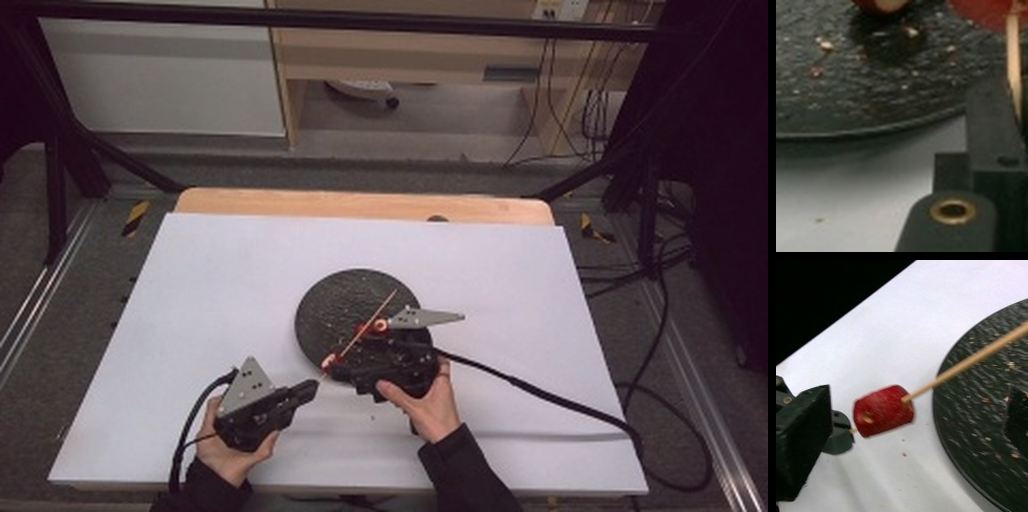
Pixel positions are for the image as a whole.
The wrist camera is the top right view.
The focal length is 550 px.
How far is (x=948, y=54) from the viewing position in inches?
8.16

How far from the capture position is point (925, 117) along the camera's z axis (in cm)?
17.5

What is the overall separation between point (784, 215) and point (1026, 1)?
10.2 centimetres

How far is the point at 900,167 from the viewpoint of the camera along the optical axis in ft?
0.614

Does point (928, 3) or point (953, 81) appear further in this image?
point (928, 3)

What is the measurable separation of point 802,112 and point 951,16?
0.269ft

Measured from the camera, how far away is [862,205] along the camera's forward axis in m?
0.178

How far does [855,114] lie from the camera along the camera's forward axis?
0.587ft

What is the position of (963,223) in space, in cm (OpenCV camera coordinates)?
(0.8, 1.2, 7.0)

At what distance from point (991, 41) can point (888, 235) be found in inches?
3.40

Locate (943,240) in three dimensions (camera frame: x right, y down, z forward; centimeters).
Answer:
(0.5, 1.4, 6.7)

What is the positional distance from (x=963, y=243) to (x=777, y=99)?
0.130m

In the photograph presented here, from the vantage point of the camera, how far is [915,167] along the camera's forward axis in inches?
7.36

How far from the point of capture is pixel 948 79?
194 mm

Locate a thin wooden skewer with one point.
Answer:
[1011, 56]

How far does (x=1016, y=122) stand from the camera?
9.5 centimetres
